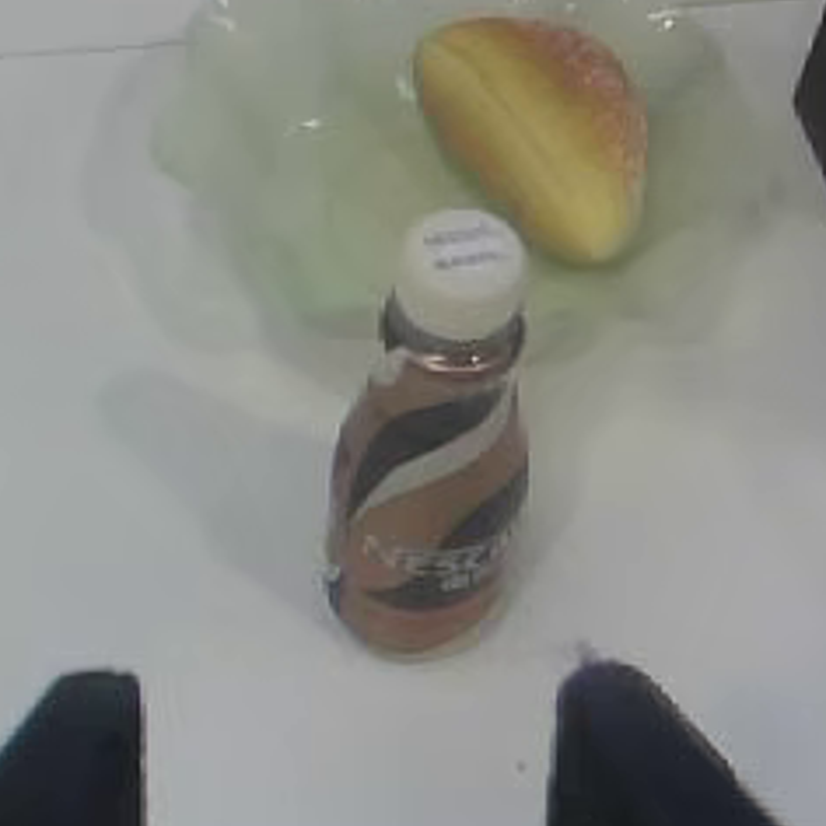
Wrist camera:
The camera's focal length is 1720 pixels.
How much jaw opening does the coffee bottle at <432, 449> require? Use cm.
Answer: 5
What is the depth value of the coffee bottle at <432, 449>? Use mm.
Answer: 454
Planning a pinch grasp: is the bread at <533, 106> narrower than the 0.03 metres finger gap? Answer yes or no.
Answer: No.
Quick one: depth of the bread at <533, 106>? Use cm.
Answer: 61
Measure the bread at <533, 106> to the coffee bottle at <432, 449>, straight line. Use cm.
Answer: 20
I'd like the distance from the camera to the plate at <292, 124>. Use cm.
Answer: 66
